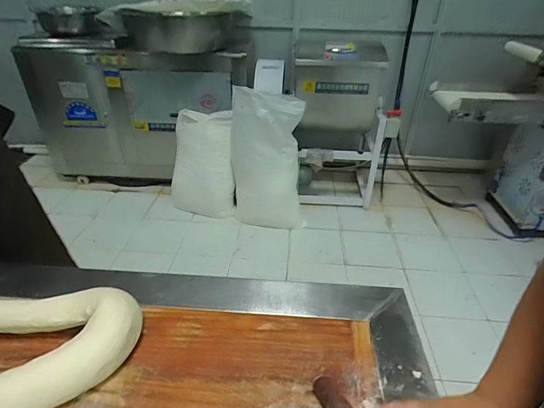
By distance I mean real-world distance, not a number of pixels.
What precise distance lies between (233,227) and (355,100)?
977 mm

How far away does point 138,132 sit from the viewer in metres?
2.231

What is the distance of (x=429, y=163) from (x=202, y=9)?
6.180ft

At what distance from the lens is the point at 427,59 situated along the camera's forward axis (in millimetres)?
2024

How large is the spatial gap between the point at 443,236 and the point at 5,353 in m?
2.098

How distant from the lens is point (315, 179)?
254.9 centimetres

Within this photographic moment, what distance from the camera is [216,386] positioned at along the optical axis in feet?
1.513

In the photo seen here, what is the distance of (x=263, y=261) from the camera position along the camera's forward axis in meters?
1.850

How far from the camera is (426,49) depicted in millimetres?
1981

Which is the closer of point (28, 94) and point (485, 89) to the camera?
point (485, 89)

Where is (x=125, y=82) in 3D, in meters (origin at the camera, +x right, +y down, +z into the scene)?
(-0.842, -0.698, 2.014)

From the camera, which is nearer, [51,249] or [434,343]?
[51,249]

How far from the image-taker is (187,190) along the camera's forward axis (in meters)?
2.263

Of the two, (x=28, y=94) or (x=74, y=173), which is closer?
(x=28, y=94)

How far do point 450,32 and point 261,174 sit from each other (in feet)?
4.498

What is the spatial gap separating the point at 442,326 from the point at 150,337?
4.670 ft

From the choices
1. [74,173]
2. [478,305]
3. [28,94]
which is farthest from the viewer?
[74,173]

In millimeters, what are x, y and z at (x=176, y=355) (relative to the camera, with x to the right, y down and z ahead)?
(-136, 214, 498)

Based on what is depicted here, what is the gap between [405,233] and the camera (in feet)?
6.803

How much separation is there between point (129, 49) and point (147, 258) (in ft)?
4.119

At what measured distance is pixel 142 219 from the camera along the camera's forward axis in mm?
2216

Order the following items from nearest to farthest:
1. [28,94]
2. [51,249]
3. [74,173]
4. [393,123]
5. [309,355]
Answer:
1. [309,355]
2. [51,249]
3. [393,123]
4. [28,94]
5. [74,173]

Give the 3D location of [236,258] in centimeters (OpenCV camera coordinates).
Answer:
(-18.9, 28.6, 184.9)
